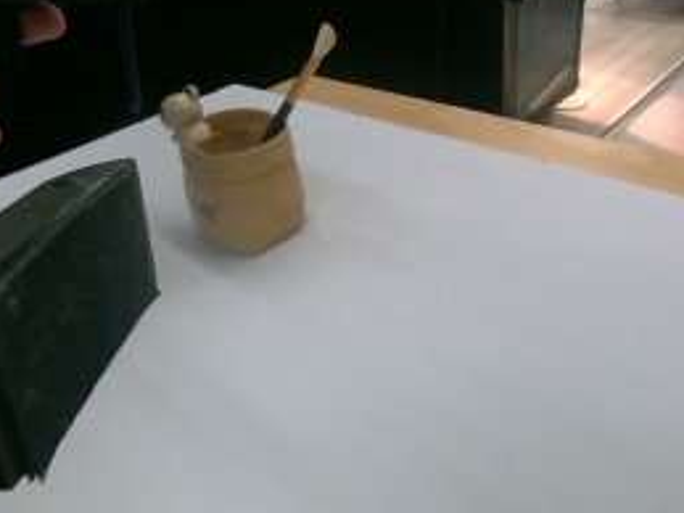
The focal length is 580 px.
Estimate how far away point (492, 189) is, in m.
0.431
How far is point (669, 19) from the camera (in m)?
3.096
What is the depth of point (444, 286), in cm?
34.0
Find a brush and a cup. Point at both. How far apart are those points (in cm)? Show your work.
Brush: pixel (323, 43), depth ≈ 35.5 cm
Cup: pixel (241, 181), depth ≈ 35.3 cm
Gap across the image ≈ 9.9 cm
Depth gap = 35.5 - 35.3 = 0.2 cm
Straight-line distance = sqrt(gap across the image^2 + depth gap^2) = sqrt(9.9^2 + 0.2^2) = 9.9 cm
